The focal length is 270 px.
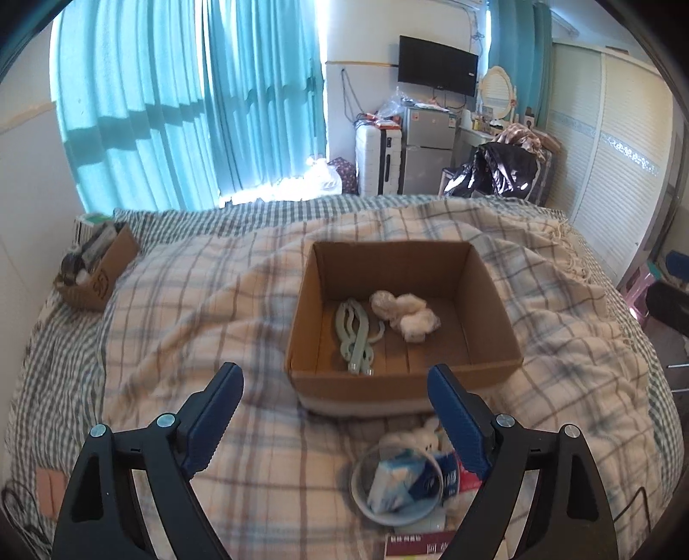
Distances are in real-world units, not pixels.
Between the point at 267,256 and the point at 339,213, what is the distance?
7.79 inches

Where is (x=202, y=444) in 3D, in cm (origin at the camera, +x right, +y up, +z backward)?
(-4.1, -4.6, -6.5)

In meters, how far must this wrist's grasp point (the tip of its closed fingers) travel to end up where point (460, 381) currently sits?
0.14

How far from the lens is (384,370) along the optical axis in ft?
1.04

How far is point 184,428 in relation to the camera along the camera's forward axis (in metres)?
0.06

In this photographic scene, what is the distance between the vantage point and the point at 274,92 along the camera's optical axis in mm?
1615

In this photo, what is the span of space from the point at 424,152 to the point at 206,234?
1752 millimetres

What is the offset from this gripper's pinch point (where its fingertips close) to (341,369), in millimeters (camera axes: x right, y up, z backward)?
(9, -56, -186)

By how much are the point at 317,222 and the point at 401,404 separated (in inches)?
15.54

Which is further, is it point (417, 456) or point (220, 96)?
point (220, 96)

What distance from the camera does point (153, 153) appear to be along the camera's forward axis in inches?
36.16

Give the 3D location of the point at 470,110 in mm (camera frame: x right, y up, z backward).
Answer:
(1190, 1622, -1677)

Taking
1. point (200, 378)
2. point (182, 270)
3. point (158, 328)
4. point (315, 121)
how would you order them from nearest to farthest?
point (200, 378)
point (158, 328)
point (182, 270)
point (315, 121)

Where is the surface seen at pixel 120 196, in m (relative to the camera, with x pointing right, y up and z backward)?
(-0.862, 0.399, -0.748)

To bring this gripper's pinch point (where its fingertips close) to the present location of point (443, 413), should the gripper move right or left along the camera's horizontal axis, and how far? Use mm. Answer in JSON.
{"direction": "right", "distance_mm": 42}

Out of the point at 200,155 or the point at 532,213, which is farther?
the point at 200,155

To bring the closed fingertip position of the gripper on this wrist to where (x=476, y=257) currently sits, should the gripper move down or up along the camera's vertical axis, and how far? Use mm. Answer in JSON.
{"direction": "up", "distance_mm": 83}

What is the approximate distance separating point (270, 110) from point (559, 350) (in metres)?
2.31

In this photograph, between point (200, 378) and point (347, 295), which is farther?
point (347, 295)

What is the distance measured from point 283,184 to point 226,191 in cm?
54.6

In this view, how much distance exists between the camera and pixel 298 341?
0.24 meters

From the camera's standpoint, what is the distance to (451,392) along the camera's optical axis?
0.283ft

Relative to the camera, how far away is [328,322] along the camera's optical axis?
1.212ft

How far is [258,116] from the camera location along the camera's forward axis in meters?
1.73

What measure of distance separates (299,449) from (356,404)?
0.07 metres

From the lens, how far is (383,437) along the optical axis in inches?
9.29

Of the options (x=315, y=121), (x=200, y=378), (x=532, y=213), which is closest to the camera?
(x=200, y=378)
